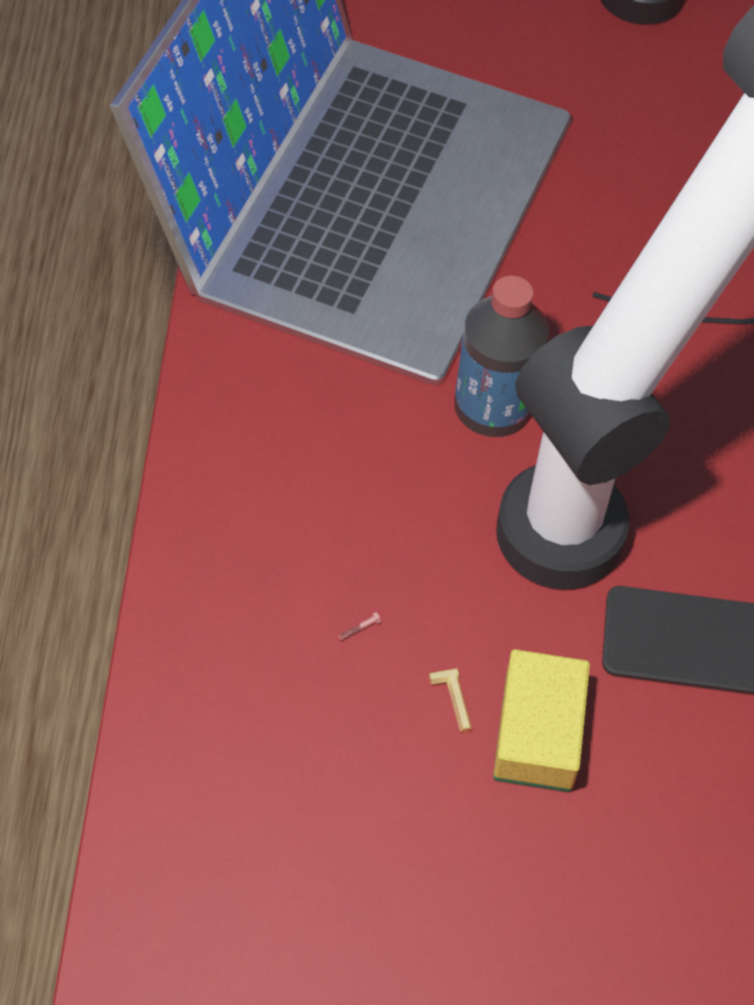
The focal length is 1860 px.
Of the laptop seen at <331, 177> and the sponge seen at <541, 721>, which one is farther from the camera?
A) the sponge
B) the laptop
B
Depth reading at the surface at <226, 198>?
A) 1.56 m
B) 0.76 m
A
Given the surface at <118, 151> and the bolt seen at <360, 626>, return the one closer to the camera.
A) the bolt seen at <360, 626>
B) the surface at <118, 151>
A
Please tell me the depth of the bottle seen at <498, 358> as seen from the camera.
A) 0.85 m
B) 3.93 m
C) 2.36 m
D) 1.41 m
D
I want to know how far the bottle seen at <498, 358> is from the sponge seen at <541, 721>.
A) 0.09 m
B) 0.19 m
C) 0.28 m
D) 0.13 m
C
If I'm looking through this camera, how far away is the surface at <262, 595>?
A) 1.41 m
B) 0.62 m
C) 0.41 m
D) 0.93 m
A
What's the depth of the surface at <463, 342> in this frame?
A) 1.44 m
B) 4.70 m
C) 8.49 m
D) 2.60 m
A
